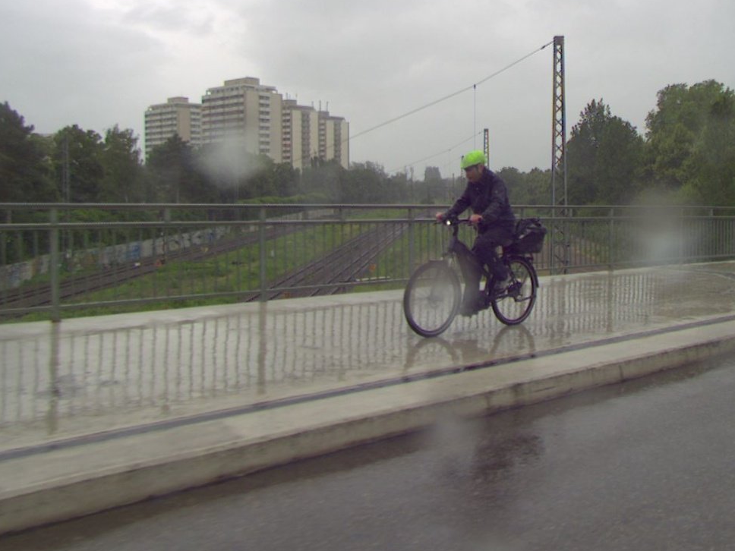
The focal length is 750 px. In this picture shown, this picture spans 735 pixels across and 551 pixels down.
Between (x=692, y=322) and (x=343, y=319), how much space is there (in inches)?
148

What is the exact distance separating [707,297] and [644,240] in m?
4.46

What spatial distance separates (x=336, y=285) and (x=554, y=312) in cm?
299

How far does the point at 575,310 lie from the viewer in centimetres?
890

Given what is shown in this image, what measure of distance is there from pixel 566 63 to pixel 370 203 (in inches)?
793

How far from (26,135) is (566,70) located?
6779cm

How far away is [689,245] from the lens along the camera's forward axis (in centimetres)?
1530

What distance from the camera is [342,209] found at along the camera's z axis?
1014 cm

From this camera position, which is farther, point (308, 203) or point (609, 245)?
point (609, 245)

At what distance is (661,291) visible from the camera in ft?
35.0

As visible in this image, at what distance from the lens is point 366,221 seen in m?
10.4

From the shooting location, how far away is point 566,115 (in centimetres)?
2797

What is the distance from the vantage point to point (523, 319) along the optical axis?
807 cm

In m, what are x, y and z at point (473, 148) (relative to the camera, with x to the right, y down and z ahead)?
(1.11, -1.26, 7.63)

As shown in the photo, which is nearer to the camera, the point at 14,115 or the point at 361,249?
the point at 361,249

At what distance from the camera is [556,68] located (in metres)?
27.8

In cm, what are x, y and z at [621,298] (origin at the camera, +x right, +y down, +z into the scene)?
(339, 29, 985)

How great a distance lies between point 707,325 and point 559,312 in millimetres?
1643

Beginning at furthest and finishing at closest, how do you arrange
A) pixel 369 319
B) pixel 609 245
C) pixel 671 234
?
1. pixel 671 234
2. pixel 609 245
3. pixel 369 319

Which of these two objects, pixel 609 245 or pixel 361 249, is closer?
pixel 361 249

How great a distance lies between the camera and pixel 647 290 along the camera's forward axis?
10.8 meters

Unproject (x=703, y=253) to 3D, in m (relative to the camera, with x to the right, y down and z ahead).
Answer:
(7.20, -0.45, 15.61)

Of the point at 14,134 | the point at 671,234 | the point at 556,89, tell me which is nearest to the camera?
the point at 671,234
